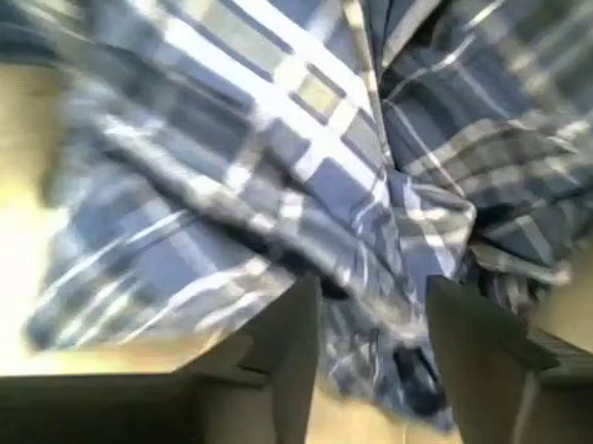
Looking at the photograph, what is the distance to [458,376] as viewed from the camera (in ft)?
0.263

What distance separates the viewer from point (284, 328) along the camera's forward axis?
0.238ft

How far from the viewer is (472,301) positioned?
82 millimetres

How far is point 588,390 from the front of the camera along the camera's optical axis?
44 mm

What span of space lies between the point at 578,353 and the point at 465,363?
2.2 cm

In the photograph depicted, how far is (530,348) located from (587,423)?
0.060 ft

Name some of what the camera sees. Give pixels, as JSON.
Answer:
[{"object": "plaid shirt", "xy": [388, 290]}]

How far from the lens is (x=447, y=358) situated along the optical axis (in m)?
0.086

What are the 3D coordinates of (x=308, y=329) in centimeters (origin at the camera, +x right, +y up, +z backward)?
(0.2, -2.1, -7.9)

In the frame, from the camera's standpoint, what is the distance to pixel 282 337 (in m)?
0.069

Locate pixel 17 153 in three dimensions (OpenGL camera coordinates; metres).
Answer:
(-0.131, 0.032, -0.201)

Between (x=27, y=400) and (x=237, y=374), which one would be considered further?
(x=237, y=374)

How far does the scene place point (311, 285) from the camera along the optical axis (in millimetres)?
95

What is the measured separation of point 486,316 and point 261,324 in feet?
0.141

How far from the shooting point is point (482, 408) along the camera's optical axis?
7.0cm

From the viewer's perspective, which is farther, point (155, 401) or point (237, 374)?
point (237, 374)
